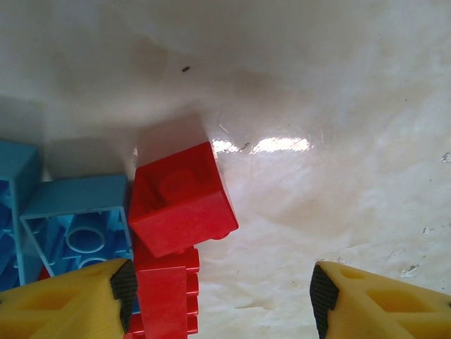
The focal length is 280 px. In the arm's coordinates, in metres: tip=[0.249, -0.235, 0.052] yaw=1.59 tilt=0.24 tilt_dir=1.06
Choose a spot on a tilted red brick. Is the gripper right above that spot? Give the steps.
Tilted red brick: pixel (182, 201)
Going straight down, the gripper lands at: (205, 200)
Offset right in the picture ≈ -0.011 m
Offset up in the picture ≈ 0.025 m
Picture right, in the arm's axes = (cos(yaw), sin(yaw)) = (cos(1.59), sin(1.59)) = (-0.019, 1.000)
Picture up, in the arm's axes = (-sin(yaw), cos(yaw)) = (-1.000, -0.019)
Move = offset right * picture right + offset up * picture up = -0.011 * (-0.019, 1.000) + 0.025 * (-1.000, -0.019) = (-0.025, -0.011) m
Goal = tip + move = (0.249, -0.235) + (-0.025, -0.011) = (0.224, -0.246) m
Length of the move = sqrt((-0.025)^2 + (-0.011)^2) = 0.027 m
Lined up (within 0.02 m)? 0.027 >= 0.02, so no
